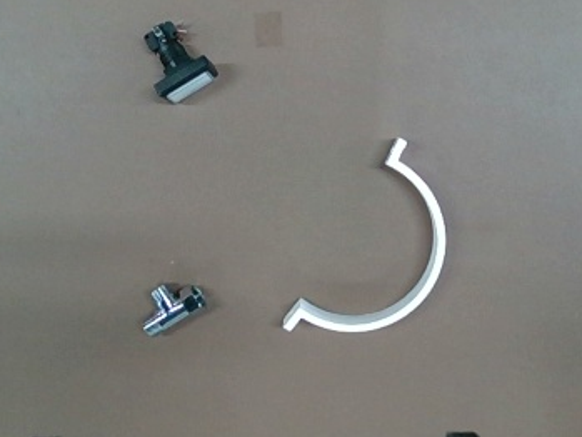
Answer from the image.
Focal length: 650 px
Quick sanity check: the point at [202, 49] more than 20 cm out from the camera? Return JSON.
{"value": true}
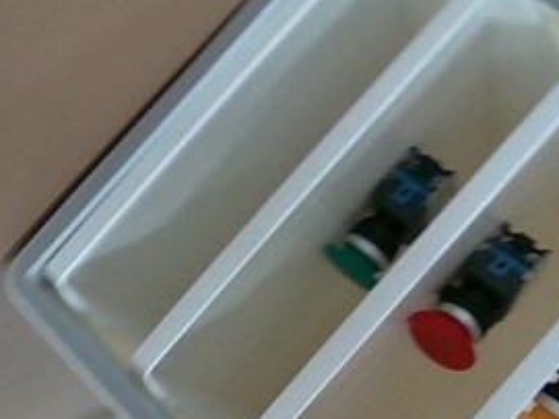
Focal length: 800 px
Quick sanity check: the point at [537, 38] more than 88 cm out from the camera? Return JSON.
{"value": false}
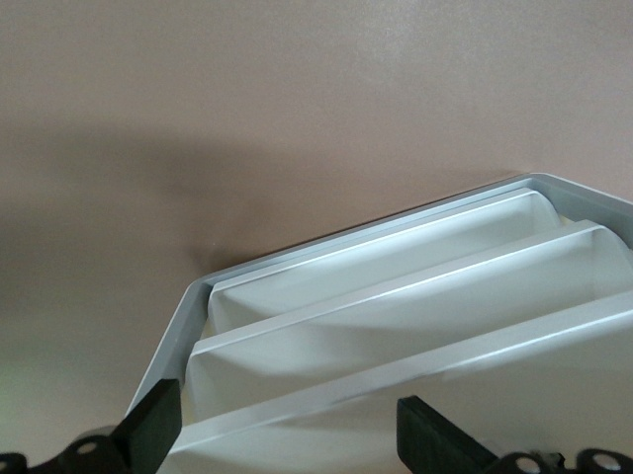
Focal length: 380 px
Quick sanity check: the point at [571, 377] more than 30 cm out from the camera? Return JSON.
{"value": false}
